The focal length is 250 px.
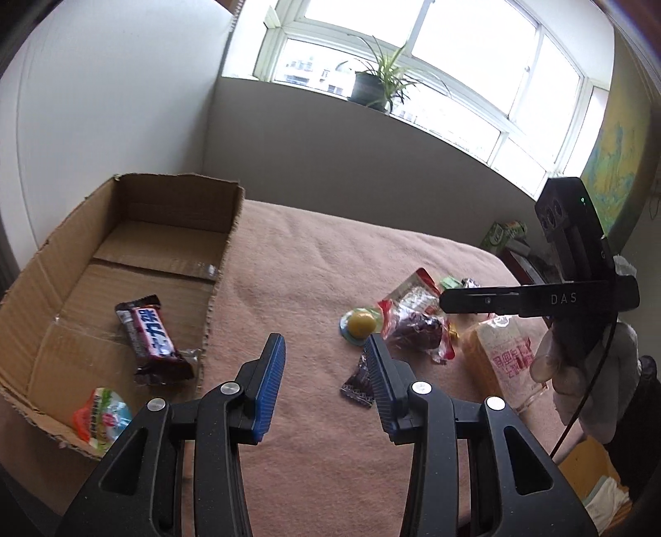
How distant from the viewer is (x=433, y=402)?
0.07m

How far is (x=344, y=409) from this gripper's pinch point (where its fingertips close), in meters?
0.08

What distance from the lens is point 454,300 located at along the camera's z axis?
0.16m

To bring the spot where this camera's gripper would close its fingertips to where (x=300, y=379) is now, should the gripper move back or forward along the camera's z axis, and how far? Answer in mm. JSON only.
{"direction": "forward", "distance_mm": 48}

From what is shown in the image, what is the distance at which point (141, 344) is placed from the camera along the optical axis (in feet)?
0.41

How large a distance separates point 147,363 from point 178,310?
6.9cm

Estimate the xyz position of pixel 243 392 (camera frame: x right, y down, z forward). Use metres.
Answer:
(-0.027, 0.039, 0.075)

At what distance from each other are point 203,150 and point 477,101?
62.65 inches

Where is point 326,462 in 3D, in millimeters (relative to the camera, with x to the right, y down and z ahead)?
(0, 123, 134)

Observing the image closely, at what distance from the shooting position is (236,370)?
168 mm

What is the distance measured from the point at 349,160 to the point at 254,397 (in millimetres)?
740

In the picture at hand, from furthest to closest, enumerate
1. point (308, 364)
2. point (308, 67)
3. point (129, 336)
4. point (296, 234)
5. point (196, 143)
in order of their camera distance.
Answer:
point (308, 67)
point (196, 143)
point (296, 234)
point (308, 364)
point (129, 336)

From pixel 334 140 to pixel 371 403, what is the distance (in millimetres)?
684

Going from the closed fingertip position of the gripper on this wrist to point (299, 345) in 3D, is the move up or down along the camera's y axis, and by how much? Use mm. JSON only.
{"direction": "down", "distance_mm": 23}

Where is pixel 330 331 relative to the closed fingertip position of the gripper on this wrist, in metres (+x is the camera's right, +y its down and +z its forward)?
(0.005, 0.016, 0.092)

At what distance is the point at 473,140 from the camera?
133.6 cm

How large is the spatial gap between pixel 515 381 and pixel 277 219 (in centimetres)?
34.0

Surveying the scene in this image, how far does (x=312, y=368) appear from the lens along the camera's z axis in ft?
0.62

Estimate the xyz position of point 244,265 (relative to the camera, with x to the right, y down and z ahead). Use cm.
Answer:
(-8.1, -0.9, 24.7)

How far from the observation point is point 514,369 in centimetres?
18.8

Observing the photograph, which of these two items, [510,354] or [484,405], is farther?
[510,354]

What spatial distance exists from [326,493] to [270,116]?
2.523 ft

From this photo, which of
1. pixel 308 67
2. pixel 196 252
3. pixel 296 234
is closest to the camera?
pixel 196 252

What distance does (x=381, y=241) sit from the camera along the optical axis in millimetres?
365

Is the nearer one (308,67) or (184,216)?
(184,216)

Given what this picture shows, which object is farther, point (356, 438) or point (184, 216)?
point (184, 216)

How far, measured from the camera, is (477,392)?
206 millimetres
